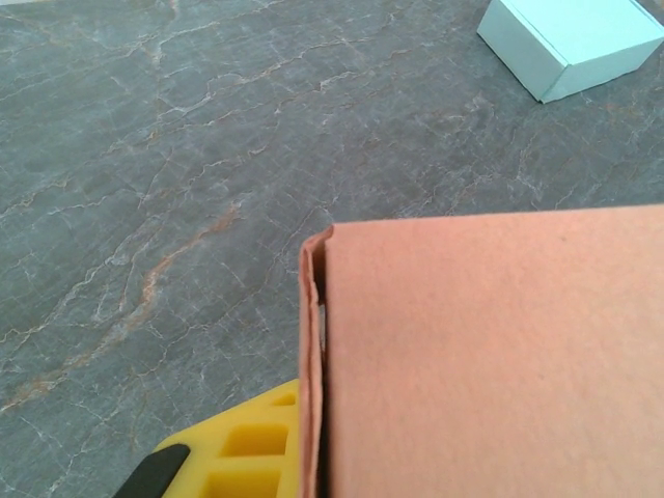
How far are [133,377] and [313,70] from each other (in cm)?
27.8

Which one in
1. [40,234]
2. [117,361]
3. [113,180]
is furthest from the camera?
[113,180]

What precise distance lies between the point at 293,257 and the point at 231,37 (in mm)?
216

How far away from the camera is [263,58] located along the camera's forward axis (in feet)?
1.15

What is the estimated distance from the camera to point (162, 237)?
264mm

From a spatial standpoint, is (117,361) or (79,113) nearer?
(117,361)

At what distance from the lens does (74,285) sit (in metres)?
0.24

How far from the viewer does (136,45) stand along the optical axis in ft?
1.09

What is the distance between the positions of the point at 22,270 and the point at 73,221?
1.58 inches

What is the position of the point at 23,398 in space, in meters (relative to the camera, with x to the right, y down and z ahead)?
(-0.160, 0.078, 0.213)

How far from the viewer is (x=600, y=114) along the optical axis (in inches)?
15.49

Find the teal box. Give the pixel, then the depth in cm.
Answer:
(571, 43), 36.4 cm

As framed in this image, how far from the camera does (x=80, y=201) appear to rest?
0.27 meters

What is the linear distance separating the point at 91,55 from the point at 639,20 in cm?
50.5

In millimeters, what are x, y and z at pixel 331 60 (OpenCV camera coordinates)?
(4, -169, 362)

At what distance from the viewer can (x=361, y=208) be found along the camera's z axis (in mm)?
300

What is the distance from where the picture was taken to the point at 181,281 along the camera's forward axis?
0.832ft

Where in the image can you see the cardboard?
(488, 354)

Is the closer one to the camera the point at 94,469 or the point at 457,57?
the point at 94,469
